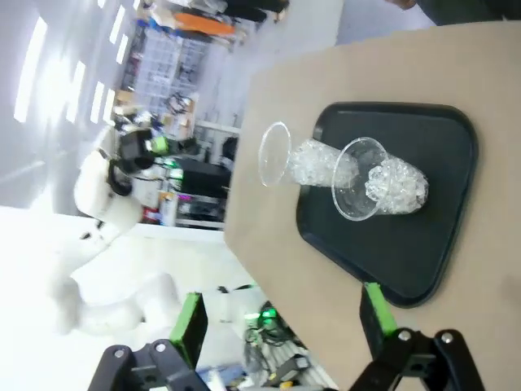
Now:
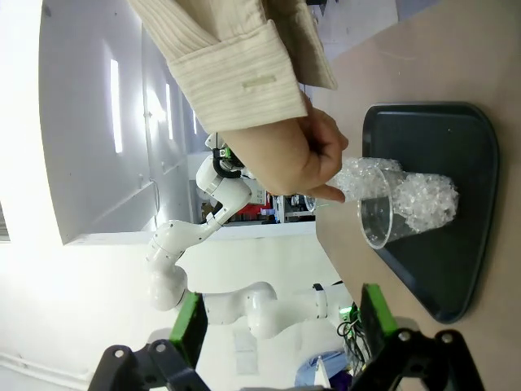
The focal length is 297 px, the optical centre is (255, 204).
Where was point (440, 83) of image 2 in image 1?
[416, 90]
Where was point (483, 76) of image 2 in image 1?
[468, 87]
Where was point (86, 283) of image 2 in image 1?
out of view
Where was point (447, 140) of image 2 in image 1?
[418, 138]
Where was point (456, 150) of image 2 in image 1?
[427, 147]
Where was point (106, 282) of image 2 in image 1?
out of view
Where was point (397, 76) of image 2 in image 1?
[364, 81]
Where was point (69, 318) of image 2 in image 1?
out of view
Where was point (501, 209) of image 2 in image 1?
[473, 199]
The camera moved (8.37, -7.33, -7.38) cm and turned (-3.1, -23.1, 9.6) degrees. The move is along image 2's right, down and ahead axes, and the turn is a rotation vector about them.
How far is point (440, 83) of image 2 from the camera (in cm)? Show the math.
Same point in image 1: (416, 90)
Lens distortion: too large to triangulate
Depth: about 31.8 cm
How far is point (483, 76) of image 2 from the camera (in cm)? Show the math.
Same point in image 1: (468, 87)
Lens distortion: too large to triangulate
Depth: about 22.7 cm
